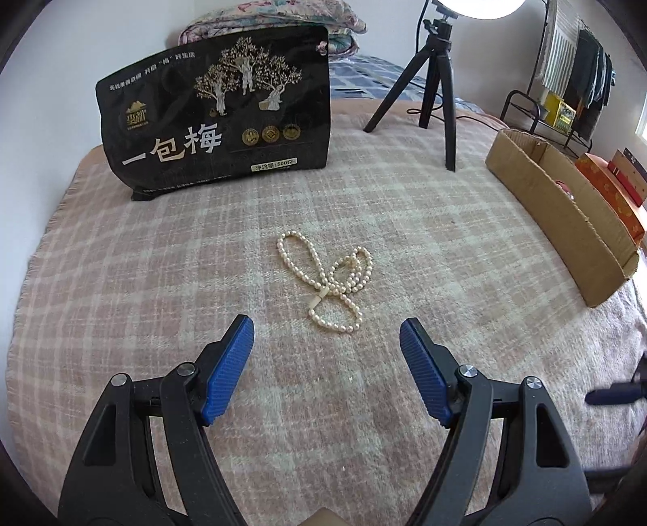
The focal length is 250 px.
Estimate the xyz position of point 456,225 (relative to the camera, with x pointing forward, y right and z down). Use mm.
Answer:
(208, 123, -27)

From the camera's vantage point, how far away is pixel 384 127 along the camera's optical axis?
336 millimetres

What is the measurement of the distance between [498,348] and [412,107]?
46.6 cm

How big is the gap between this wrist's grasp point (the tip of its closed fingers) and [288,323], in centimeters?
2.9

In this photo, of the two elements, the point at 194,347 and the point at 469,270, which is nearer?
the point at 194,347

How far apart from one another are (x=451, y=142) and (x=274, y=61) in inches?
9.09

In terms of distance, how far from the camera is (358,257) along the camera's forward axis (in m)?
0.182

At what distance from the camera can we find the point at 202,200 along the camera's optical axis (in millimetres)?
218

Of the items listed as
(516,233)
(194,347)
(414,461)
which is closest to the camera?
(414,461)

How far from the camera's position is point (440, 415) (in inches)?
2.45

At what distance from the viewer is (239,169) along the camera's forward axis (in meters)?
0.228

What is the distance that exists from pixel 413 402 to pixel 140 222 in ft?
0.895

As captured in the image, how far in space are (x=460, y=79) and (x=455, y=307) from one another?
200.8cm

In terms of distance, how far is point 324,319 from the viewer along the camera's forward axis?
5.94 inches

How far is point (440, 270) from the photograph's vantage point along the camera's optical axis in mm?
176

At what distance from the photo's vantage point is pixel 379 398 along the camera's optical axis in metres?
0.122

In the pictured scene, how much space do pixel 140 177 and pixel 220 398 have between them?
243 mm

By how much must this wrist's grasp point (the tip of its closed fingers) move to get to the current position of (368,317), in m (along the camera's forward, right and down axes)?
(0.023, 0.029, 0.005)

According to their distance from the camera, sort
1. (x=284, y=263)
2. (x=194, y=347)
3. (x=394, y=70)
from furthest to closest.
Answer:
(x=394, y=70)
(x=284, y=263)
(x=194, y=347)

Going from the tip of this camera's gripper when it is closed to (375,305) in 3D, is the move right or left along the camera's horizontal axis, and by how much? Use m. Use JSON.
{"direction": "right", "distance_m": 0.033}

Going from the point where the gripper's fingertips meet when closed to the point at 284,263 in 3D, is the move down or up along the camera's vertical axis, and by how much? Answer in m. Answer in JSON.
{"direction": "up", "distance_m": 0.029}

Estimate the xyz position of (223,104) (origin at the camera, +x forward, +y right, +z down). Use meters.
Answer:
(0.185, -0.092, -0.137)

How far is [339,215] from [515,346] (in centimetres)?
17.9

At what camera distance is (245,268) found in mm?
172

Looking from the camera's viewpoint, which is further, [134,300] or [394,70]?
[394,70]

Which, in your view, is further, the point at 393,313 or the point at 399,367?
the point at 393,313

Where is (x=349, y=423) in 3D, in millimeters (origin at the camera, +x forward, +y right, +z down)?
(113, 14, 91)
